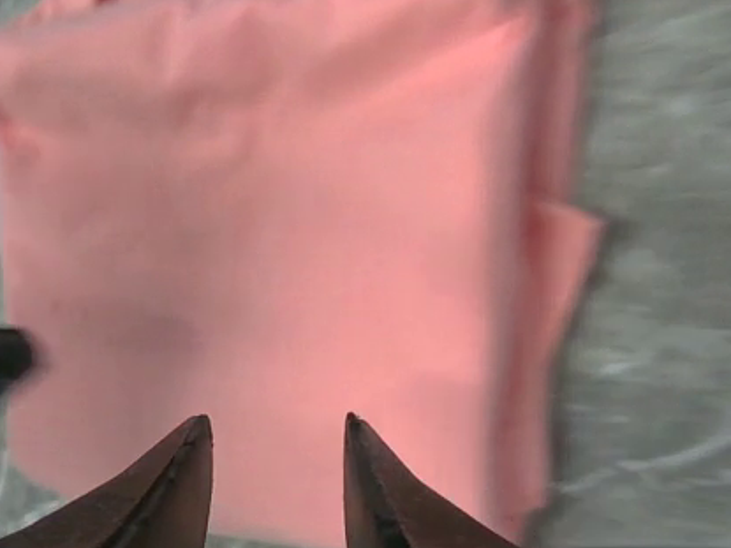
Find: distance between gripper tips and the pink fabric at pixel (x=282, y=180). In inches, please. A rough figure will do.
Answer:
5 inches
